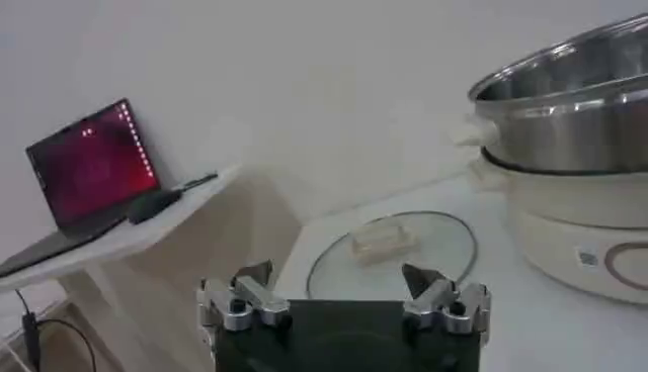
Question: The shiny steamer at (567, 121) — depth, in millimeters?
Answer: Roughly 258 mm

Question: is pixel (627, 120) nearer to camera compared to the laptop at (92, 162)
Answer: Yes

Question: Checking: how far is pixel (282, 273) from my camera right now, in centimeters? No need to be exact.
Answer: Roughly 67 cm

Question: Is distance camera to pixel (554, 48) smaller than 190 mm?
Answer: No

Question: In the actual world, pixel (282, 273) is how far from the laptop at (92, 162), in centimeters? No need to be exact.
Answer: Roughly 61 cm

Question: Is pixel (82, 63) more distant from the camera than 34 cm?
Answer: Yes

